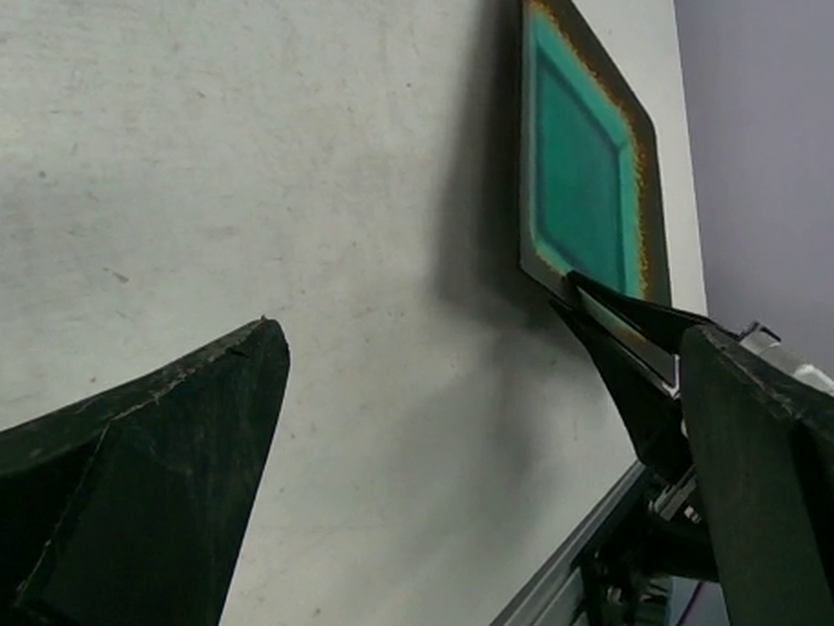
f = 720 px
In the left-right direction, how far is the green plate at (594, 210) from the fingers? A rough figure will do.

To be in line with the green plate, the fingertips should slide 6 centimeters to the right.

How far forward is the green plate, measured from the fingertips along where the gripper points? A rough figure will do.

The forward distance from the fingertips along the gripper's axis to the green plate is 22 centimeters.

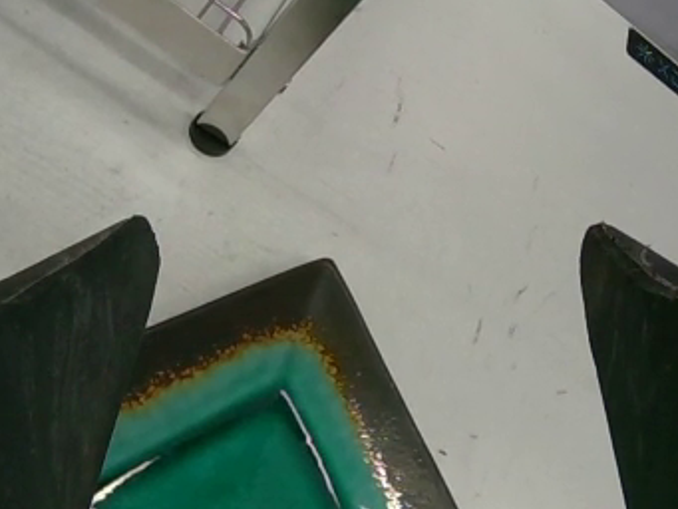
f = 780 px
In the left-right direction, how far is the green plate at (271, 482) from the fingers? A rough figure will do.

To be in line with the green plate, the fingertips should slide 5 centimeters to the left.

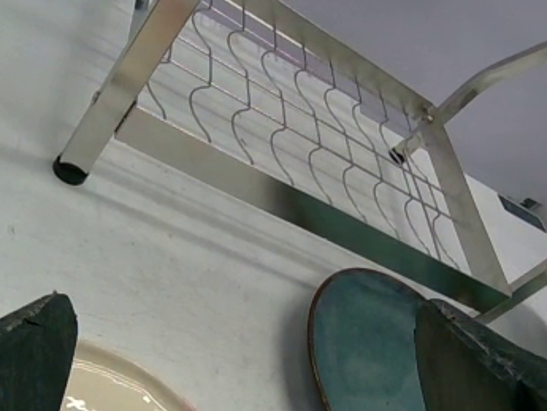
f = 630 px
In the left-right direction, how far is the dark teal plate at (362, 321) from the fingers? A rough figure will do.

To be in line with the dark teal plate at (362, 321), the fingertips should slide 8 centimeters to the right.

